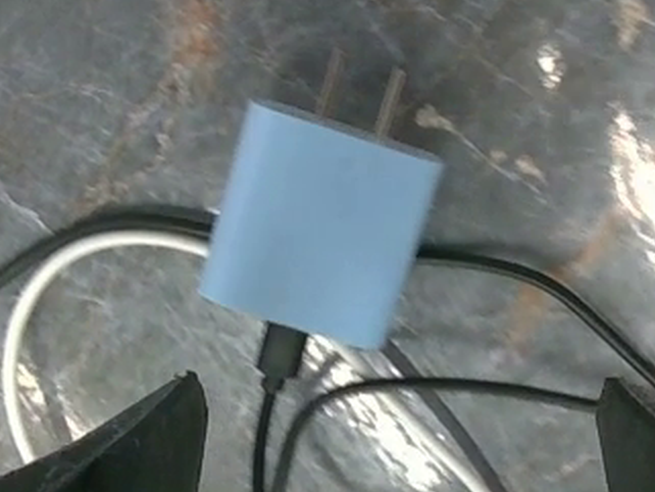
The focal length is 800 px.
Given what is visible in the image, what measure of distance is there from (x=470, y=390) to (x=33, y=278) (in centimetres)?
11.4

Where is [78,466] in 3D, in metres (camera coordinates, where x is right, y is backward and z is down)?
(-0.031, -0.102, 0.028)

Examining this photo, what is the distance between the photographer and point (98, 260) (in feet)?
0.68

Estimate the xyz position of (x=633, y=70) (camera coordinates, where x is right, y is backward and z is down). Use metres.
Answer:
(0.067, -0.171, -0.039)

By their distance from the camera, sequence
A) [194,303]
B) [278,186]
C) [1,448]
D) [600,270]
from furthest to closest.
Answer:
[1,448] > [194,303] > [600,270] > [278,186]

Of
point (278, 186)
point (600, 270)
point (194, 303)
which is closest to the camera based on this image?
point (278, 186)

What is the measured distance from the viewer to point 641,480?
0.12m

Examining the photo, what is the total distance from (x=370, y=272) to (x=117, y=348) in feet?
0.27

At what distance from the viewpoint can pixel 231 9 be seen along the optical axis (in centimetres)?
18.2

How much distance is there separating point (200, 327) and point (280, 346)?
36 mm

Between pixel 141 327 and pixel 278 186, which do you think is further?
pixel 141 327

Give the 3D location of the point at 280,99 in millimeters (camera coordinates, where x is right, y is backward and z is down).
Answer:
(-10, -186, -33)

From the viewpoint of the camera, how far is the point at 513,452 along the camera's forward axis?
0.20 meters

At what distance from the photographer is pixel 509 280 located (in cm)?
19.1

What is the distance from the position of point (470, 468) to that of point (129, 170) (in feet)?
0.38

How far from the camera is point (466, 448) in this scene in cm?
20.6

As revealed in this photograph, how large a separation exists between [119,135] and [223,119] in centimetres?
2.6

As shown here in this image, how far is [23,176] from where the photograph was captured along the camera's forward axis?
20.3 cm

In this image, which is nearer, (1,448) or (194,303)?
(194,303)

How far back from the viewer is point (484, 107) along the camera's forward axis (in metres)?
0.18

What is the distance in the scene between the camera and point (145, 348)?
0.21m

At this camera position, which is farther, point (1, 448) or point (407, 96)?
point (1, 448)
